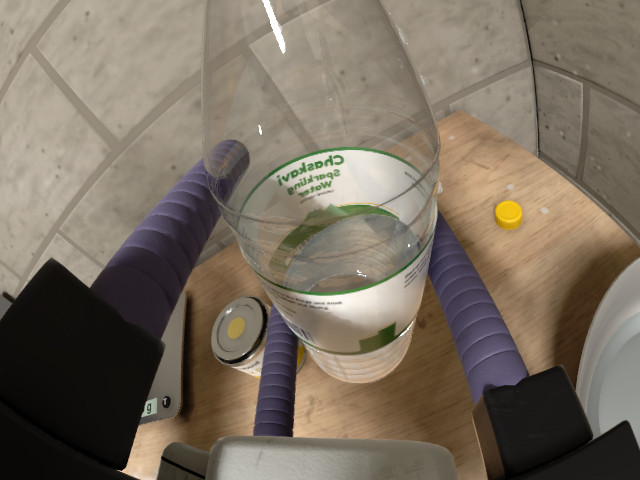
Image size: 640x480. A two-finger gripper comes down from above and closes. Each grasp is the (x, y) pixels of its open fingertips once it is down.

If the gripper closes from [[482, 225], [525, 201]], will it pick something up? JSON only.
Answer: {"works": true}

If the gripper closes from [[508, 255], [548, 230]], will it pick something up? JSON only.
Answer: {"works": false, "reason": "misses"}

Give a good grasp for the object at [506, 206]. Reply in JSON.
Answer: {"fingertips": [[485, 217], [532, 218]]}

